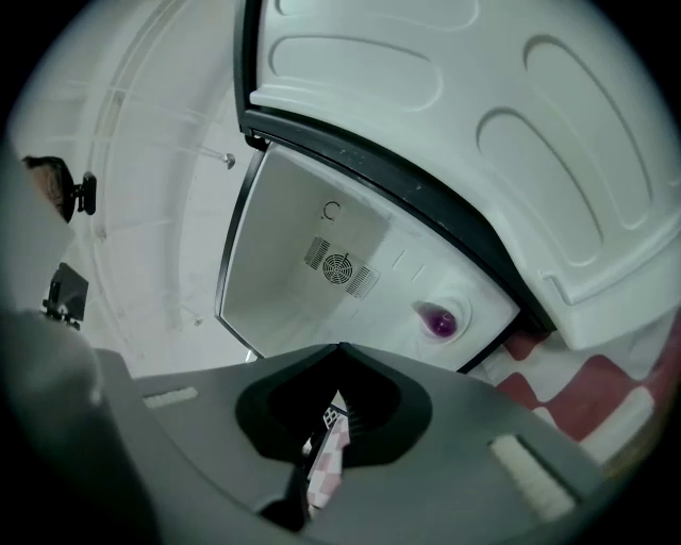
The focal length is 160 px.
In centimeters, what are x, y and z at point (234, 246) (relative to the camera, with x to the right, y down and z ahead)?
(-19.1, -4.0, 25.5)

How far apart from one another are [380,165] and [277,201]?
217mm

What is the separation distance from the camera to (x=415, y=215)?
134 mm

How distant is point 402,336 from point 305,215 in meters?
0.415

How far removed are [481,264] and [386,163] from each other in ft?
0.414

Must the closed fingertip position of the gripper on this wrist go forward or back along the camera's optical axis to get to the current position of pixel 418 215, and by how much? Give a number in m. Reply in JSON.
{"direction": "forward", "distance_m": 0.026}

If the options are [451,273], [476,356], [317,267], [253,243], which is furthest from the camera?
[317,267]

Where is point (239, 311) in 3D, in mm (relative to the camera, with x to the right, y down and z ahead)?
(-250, 105, 350)

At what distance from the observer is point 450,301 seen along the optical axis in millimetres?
310

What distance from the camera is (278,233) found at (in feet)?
1.080

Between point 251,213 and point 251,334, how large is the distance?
265 millimetres

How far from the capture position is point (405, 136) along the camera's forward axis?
91mm

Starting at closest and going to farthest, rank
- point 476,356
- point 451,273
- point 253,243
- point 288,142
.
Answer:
point 288,142 → point 476,356 → point 253,243 → point 451,273

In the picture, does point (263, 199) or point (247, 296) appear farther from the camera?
point (247, 296)

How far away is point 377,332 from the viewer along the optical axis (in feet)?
1.514

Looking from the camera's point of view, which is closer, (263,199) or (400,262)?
(263,199)

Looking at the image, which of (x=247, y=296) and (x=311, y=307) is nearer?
(x=247, y=296)

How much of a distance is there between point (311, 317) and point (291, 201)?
1.106 ft

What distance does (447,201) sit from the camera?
10.3 centimetres

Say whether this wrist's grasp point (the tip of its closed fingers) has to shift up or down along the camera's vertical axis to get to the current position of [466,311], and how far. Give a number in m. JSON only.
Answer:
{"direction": "down", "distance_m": 0.027}

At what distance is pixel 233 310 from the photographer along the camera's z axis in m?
0.337

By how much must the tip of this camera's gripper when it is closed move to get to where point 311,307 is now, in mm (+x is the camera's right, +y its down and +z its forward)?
(-89, 68, 386)

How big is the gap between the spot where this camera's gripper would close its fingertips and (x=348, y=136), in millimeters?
159

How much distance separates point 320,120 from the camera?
0.352ft

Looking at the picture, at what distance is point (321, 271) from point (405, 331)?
0.293 m

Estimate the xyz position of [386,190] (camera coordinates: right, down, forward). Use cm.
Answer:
(4.0, -6.9, 13.1)

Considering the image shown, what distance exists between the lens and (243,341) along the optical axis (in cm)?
31.5
